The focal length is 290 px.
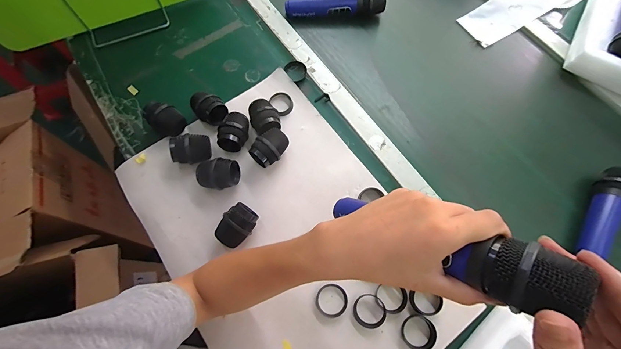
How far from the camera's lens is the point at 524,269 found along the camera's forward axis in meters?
0.18

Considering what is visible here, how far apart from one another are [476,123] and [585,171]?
206 millimetres

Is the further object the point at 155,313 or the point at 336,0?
the point at 336,0

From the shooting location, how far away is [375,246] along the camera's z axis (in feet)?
0.71

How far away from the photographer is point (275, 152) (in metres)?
0.45

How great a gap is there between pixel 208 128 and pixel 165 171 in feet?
0.34

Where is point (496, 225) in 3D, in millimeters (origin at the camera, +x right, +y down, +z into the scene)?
(131, 36, 202)

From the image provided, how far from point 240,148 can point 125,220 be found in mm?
742

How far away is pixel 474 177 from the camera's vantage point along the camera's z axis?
0.50 metres

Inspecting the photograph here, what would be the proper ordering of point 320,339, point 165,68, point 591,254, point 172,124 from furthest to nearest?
point 165,68 → point 172,124 → point 320,339 → point 591,254

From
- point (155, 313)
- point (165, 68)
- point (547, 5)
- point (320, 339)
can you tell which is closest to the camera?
point (155, 313)

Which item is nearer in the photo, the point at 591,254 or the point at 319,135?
the point at 591,254

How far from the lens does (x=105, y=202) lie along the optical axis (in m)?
0.91

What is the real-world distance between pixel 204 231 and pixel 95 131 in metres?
0.92

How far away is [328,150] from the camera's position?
0.49 meters

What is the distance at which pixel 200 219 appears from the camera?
0.45 m

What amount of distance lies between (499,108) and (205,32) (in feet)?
1.97

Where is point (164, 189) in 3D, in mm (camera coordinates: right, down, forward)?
(-237, 25, 465)

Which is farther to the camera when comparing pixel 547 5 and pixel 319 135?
pixel 547 5

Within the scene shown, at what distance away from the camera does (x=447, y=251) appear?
19.8cm

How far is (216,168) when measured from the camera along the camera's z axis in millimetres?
432

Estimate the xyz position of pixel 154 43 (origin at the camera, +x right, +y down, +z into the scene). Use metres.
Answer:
(-0.307, -0.259, 0.563)

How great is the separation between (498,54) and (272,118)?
1.584 feet
